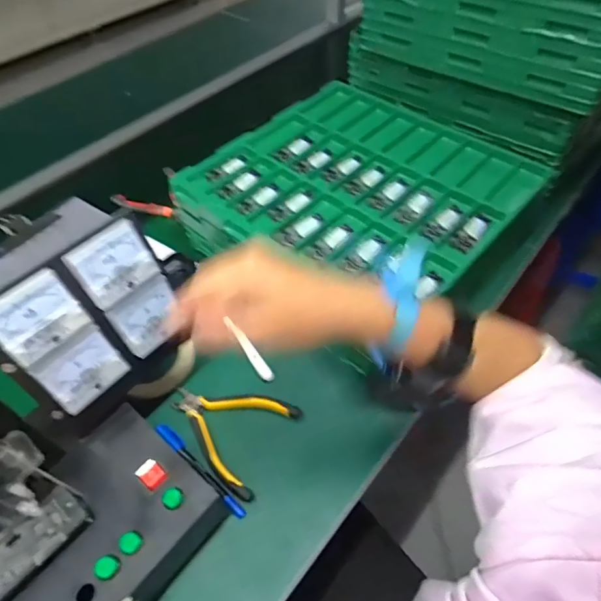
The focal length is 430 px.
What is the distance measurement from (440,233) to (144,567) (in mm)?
474

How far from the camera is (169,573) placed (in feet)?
1.34

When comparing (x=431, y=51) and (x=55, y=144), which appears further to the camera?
(x=55, y=144)

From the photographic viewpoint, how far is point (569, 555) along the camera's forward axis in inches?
8.17

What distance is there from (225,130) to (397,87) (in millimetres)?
491

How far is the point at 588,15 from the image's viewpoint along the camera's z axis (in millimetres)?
534

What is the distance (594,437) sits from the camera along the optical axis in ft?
0.91

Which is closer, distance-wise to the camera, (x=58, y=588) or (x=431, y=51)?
(x=58, y=588)

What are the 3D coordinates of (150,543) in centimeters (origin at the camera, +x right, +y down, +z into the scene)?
(-12.9, 20.9, 37.0)

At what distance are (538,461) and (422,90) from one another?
680mm

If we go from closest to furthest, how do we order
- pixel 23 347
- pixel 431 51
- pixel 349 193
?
pixel 23 347 < pixel 349 193 < pixel 431 51

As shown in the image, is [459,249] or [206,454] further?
[459,249]

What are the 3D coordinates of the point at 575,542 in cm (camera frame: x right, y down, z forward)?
(13.2, 11.6, 20.8)

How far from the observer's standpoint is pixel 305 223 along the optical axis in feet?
1.86

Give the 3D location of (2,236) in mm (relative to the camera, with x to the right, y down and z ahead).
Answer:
(-503, -109, 731)

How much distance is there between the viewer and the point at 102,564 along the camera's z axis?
1.161 feet

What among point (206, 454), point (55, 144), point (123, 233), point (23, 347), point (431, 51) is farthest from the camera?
point (55, 144)

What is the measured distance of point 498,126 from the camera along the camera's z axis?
28.19 inches

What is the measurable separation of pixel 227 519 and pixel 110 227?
30.6 cm

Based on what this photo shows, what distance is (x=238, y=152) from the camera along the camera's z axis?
66.6 cm

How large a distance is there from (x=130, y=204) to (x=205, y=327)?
55.3 centimetres

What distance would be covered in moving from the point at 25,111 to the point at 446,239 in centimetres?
119.6

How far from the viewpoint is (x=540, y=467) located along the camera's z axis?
0.27 m
